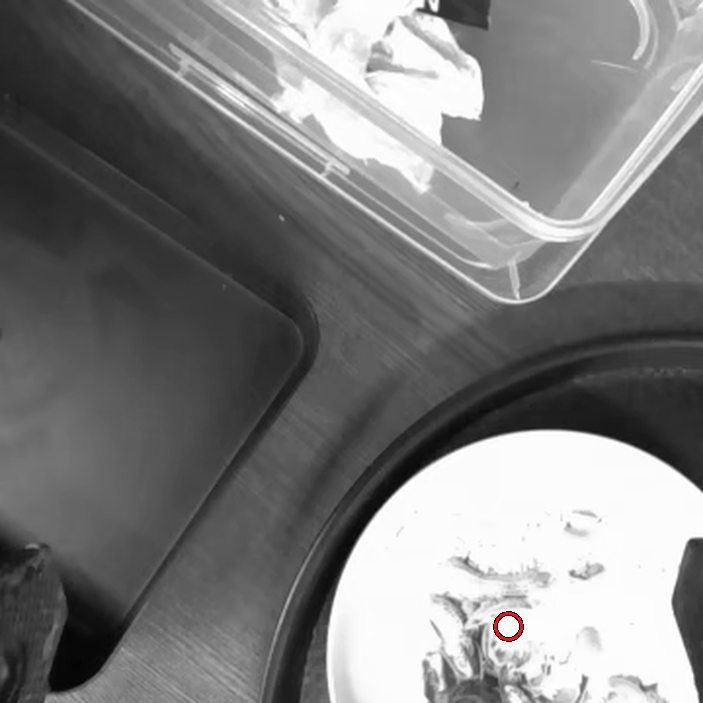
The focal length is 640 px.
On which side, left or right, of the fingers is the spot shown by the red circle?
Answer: right
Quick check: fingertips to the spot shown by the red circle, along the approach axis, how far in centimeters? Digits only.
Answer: 12.3
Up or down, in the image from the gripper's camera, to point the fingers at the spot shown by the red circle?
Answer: down
